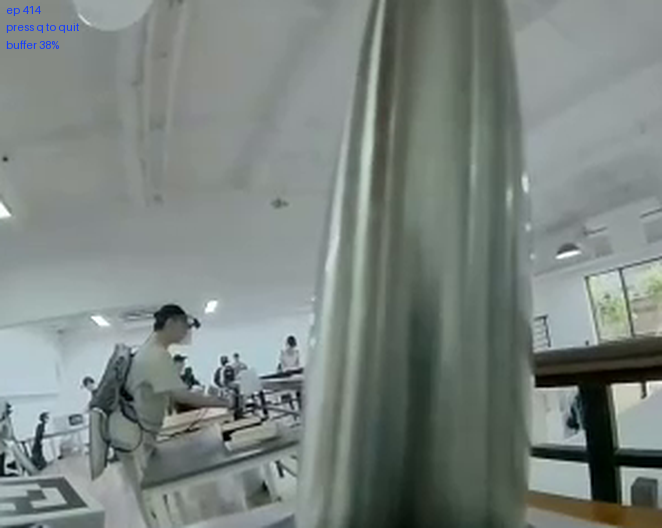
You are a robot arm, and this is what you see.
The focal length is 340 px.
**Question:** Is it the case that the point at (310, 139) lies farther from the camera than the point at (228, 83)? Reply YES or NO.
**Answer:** YES.

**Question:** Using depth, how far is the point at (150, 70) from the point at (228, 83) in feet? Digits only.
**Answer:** 2.6

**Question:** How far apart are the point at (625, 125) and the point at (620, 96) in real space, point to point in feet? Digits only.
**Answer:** 1.9

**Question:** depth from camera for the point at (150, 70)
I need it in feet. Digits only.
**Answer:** 8.0

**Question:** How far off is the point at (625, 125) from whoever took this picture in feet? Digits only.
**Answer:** 10.7

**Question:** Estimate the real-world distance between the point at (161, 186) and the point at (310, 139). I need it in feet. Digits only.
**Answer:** 5.9

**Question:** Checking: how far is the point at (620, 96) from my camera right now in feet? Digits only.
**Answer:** 9.6

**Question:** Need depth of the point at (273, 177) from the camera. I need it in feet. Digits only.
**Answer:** 15.0

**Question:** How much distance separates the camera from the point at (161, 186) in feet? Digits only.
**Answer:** 13.1

